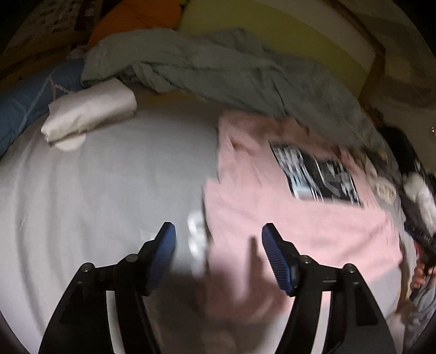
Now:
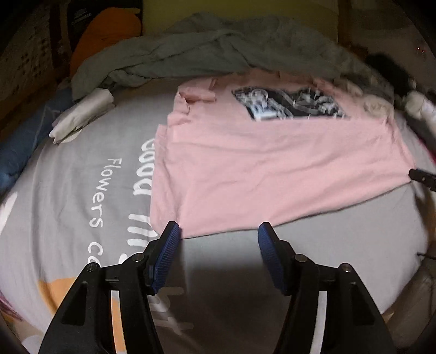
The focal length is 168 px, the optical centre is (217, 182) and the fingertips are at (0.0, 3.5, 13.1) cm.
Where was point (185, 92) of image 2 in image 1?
[233, 136]
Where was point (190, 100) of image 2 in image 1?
[235, 145]
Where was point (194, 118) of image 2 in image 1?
[241, 174]
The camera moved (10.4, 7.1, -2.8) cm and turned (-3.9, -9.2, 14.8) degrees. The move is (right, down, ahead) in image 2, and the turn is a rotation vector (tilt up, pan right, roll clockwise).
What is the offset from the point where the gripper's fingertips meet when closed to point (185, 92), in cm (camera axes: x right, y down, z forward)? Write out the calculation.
Same point in image 1: (233, 136)
Lens distortion: too large to triangulate
Depth by eye ≈ 28.2 cm
Right of the camera ≈ -6.0 cm
Down from the camera ≈ -17.0 cm
Offset = (right, down, depth) - fingertips = (-6.0, -17.0, 28.2) - (0.0, 3.5, 13.1) = (-6.0, -20.5, 15.1) cm
Would closing now pinch that exact spot? no
